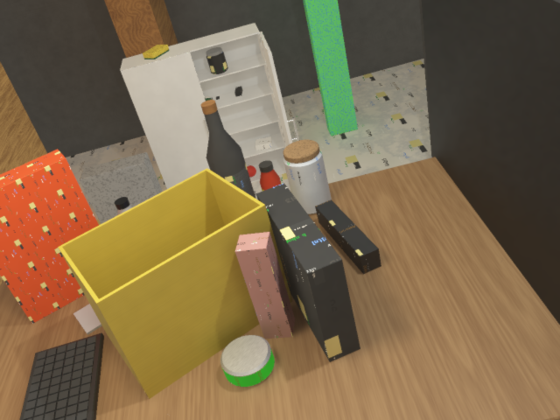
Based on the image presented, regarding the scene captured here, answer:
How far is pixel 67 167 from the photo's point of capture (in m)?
1.078

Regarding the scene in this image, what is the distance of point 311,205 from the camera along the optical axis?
123.6cm

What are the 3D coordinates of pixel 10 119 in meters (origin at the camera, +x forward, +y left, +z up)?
(2.598, 1.243, 0.417)

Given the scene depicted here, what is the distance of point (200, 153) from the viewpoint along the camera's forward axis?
2.791 m

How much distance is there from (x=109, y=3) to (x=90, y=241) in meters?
2.151

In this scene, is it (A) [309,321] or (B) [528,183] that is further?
(A) [309,321]

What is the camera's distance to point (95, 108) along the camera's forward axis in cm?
360.0

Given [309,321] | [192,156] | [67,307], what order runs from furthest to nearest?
1. [192,156]
2. [67,307]
3. [309,321]

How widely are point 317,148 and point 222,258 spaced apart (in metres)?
0.388

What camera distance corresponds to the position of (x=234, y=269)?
934 mm

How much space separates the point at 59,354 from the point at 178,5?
9.043ft

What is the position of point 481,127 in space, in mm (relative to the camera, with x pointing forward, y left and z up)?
(990, -354, 145)

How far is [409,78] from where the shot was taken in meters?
3.572

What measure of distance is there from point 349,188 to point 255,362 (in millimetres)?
544

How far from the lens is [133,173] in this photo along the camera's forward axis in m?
2.501

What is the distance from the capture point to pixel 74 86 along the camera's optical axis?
3506 millimetres

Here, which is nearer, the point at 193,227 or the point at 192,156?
the point at 193,227

